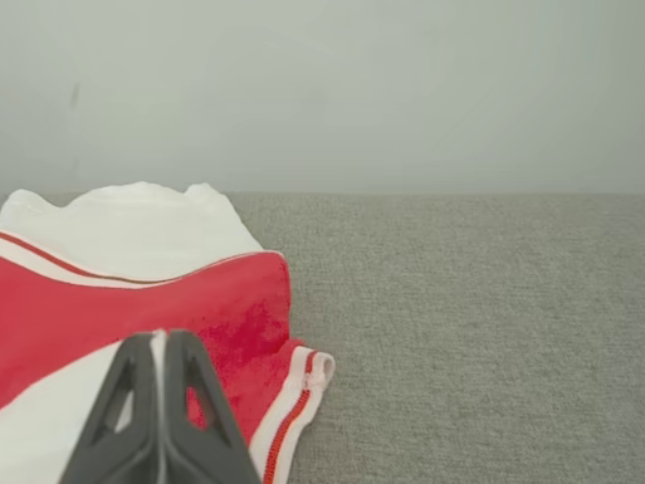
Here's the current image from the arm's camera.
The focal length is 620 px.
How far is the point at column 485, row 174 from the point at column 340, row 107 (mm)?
120 mm
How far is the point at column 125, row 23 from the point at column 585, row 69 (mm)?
305 mm
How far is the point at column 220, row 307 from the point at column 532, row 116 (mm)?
333 mm
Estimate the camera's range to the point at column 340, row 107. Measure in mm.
465 mm
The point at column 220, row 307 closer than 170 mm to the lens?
no
